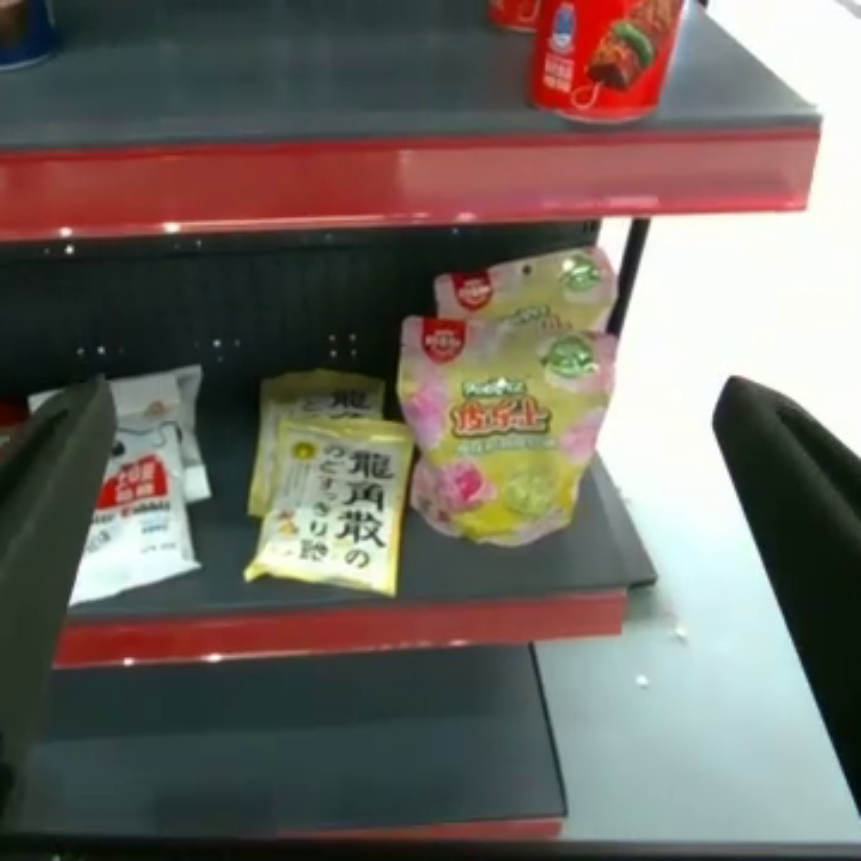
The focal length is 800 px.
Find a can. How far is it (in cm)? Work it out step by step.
Pixel: (606, 39)
Opposite edges: (534, 60), (668, 60)
Apparent size = 668 - 534 = 134 px
Real size: about 6.1 cm
Distance from the camera = focal length * real size / apparent size = 800 * 6.1 / 134 = 36.4 cm
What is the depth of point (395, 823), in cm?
97.0
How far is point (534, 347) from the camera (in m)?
0.648
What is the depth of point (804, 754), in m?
1.202
